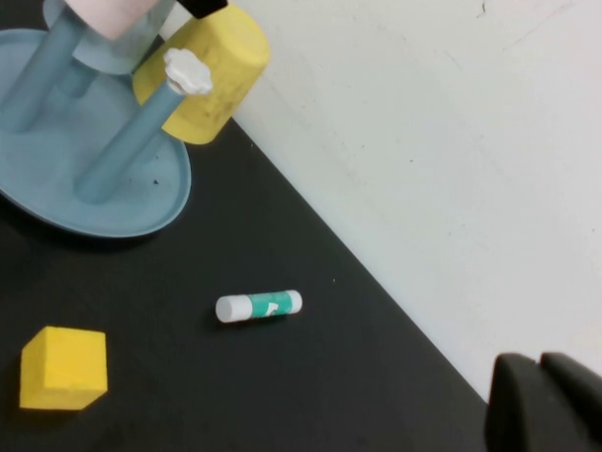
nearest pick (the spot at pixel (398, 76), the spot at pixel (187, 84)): the spot at pixel (187, 84)
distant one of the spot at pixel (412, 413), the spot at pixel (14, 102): the spot at pixel (412, 413)
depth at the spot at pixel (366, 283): 59.3 centimeters
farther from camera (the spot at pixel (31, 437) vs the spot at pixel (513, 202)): the spot at pixel (513, 202)
